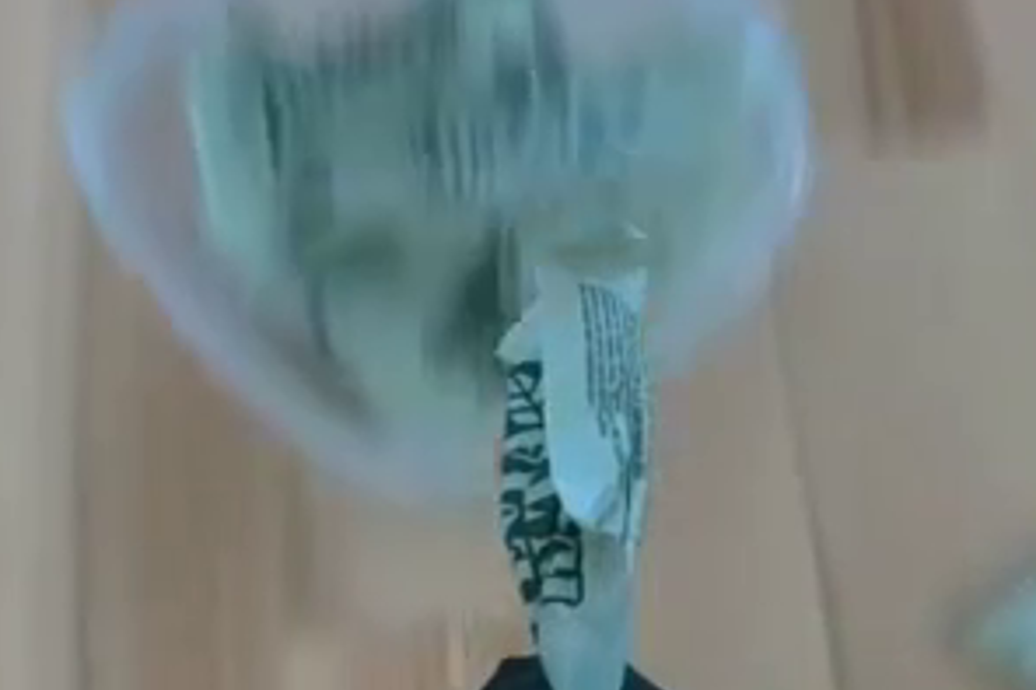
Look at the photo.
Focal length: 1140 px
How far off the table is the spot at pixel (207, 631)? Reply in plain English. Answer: Its height is 0.0 inches.
